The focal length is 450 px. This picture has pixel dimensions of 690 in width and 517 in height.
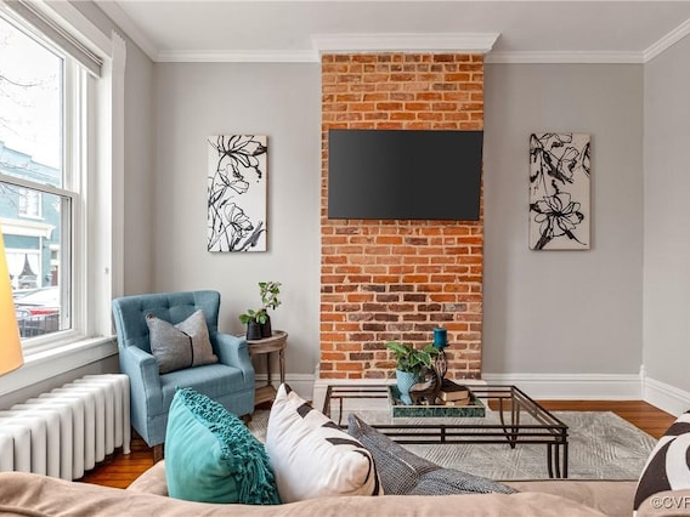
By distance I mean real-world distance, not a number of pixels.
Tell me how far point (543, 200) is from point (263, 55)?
8.24 ft

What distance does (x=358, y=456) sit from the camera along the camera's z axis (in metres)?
0.72

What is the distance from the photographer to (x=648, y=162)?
358cm

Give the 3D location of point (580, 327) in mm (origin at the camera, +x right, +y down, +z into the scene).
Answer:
(1890, 552, 3647)

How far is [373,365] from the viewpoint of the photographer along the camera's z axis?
3.41 m

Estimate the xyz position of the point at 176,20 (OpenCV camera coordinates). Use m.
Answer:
(-1.17, -1.66, 3.10)

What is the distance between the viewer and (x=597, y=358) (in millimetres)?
3653

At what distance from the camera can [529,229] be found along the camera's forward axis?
142 inches

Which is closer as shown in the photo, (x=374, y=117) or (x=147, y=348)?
(x=147, y=348)

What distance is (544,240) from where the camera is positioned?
3603mm

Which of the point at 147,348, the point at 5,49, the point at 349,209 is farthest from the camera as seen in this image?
the point at 349,209

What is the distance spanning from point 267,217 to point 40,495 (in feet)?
10.1

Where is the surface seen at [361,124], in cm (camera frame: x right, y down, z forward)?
(12, -102, 340)

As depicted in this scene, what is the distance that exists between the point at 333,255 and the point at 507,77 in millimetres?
2003

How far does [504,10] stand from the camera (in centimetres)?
299

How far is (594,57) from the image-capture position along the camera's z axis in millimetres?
3605

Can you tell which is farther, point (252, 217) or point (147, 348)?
point (252, 217)

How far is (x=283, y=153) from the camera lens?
11.8 ft

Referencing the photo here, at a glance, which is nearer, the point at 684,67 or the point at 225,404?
the point at 225,404

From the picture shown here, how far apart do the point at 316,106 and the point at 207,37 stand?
3.11ft

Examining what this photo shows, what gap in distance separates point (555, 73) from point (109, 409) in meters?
3.94

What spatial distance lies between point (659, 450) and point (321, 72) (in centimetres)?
335

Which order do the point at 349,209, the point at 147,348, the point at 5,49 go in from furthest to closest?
the point at 349,209 > the point at 147,348 > the point at 5,49
